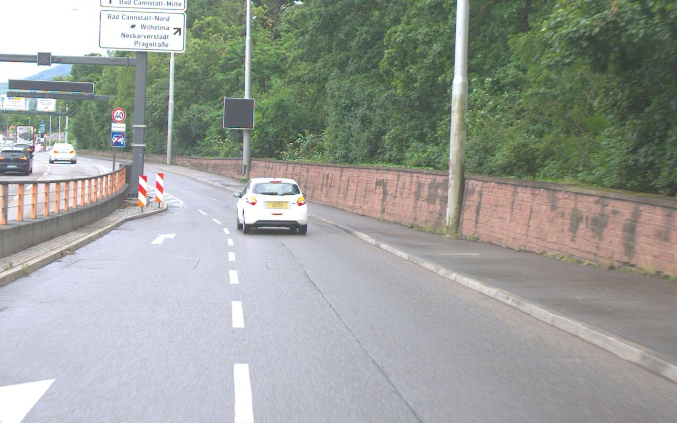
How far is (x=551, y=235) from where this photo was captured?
28243 millimetres

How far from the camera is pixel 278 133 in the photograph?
78.9m

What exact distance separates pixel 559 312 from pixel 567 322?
0.75 m

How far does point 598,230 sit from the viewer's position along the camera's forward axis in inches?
989

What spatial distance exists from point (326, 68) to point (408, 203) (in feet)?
103

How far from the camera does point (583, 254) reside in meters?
26.0

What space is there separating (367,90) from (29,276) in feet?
124

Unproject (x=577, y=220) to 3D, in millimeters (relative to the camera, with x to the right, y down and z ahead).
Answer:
(4260, 158, 26482)

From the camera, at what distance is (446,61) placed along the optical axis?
4495 centimetres

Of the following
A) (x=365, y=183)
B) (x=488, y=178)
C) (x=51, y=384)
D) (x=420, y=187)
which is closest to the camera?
(x=51, y=384)

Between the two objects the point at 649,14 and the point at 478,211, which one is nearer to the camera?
the point at 649,14

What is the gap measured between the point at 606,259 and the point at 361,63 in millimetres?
42915

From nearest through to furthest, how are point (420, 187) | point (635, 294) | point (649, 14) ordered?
point (635, 294), point (649, 14), point (420, 187)

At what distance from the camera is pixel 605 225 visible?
24.8 metres

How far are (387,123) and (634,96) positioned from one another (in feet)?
95.6

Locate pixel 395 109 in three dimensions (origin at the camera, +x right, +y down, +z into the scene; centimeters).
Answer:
(212, -381, 5557)

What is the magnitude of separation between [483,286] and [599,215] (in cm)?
563

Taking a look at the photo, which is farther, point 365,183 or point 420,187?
point 365,183

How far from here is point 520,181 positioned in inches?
1227

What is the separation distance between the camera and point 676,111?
2436 centimetres

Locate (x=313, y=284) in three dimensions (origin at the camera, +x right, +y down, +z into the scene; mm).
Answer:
(-353, 1011, 20597)

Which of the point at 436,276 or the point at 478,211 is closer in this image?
the point at 436,276

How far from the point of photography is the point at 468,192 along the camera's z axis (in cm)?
3587
